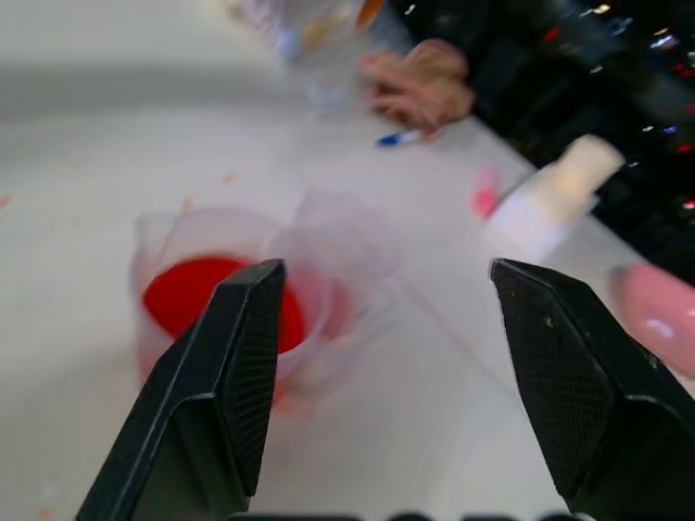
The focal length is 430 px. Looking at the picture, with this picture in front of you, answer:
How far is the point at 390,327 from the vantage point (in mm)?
353

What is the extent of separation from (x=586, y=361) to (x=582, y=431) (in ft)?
0.038

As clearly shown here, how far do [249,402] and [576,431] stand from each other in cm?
5.3

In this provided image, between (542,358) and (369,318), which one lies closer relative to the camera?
(542,358)

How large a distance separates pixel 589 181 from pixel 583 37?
0.632 meters

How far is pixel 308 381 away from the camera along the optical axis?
11.64 inches

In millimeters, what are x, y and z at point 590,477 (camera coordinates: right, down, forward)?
(38, 34, 66)

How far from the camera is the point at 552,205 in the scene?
453 mm

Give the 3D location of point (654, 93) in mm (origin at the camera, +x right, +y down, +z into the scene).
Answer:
(637, -333, 867)

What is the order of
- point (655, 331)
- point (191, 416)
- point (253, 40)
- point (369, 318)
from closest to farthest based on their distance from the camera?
1. point (191, 416)
2. point (369, 318)
3. point (655, 331)
4. point (253, 40)

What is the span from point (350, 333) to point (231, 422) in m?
0.273

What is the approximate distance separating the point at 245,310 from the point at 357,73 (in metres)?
0.601

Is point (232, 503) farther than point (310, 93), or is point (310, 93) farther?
point (310, 93)

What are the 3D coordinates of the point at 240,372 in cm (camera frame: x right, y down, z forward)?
(-1.6, 1.8, 6.8)

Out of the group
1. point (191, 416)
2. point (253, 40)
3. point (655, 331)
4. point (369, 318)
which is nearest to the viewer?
point (191, 416)

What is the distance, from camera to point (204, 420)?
61 mm

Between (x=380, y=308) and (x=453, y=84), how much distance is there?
0.392 metres

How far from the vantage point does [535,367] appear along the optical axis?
0.083 m

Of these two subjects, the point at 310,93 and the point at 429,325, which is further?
the point at 310,93

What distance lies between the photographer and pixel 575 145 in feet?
1.595

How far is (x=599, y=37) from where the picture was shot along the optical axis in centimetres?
89.1

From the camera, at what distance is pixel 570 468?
7.0 centimetres

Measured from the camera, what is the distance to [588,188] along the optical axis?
0.469 meters
